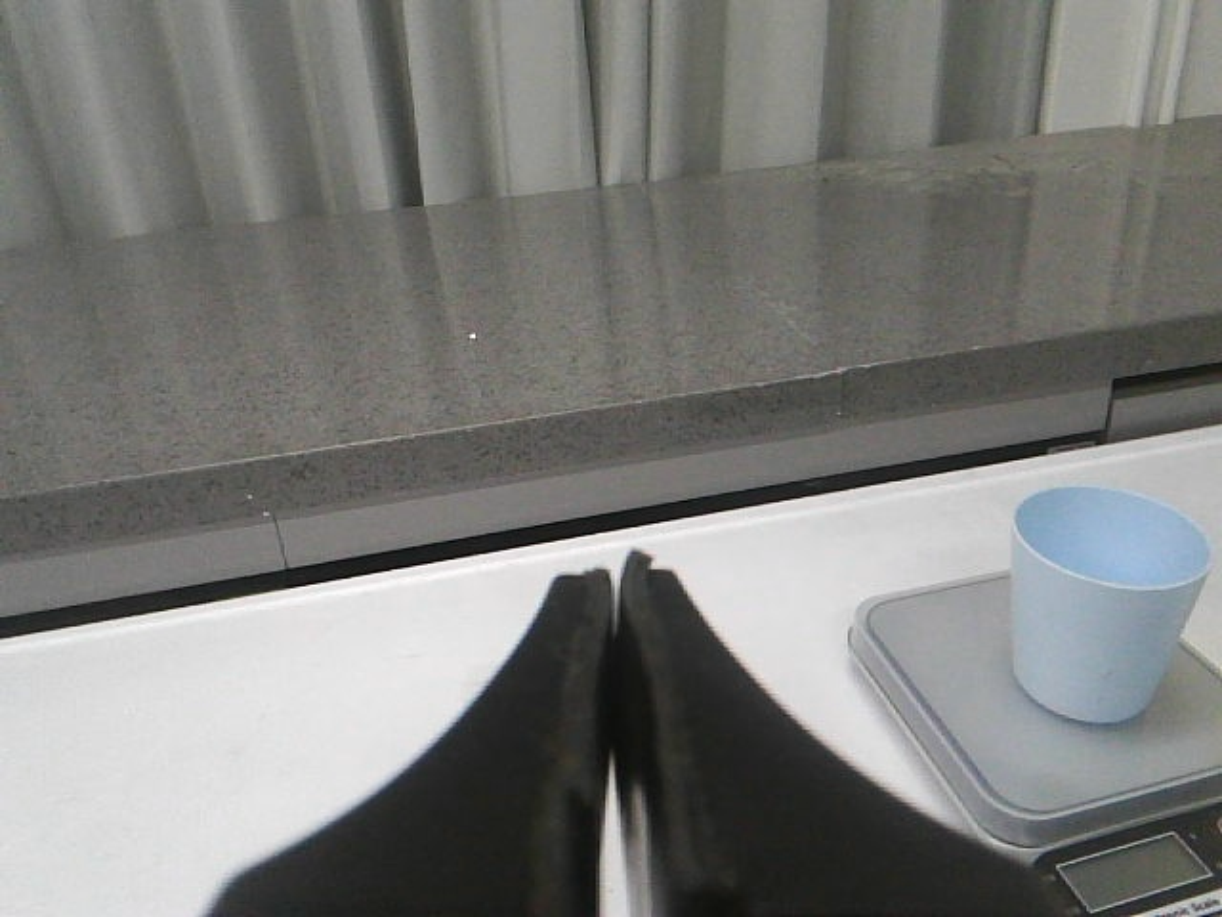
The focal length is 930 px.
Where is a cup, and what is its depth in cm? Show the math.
Pixel: (1110, 564)
Opposite edges: (1105, 723), (1113, 490)
Size in the image = √((1113 - 1105)² + (723 - 490)²) = 233 px
Real size ≈ 10.0 cm
Depth = focal length × real size / size in the image = 930 × 10.0 / 233 = 39.9 cm
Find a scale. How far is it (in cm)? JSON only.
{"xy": [1114, 807], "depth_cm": 38.0}
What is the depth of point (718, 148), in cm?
121.6
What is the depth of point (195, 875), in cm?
41.5
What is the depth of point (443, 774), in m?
0.072
